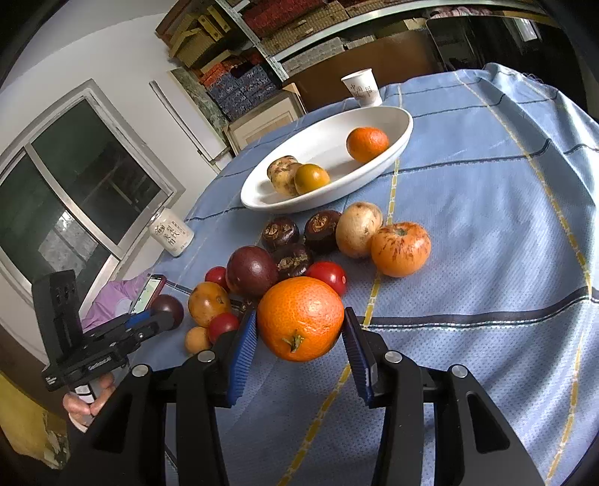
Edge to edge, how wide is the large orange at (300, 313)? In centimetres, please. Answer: ~4.3 cm.
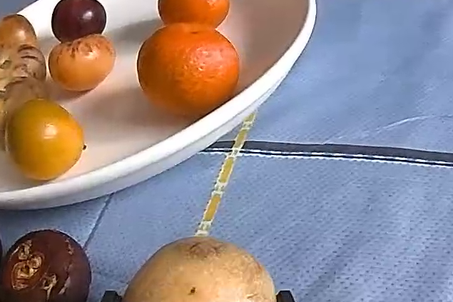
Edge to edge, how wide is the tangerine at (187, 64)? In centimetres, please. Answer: ~4.7 cm.
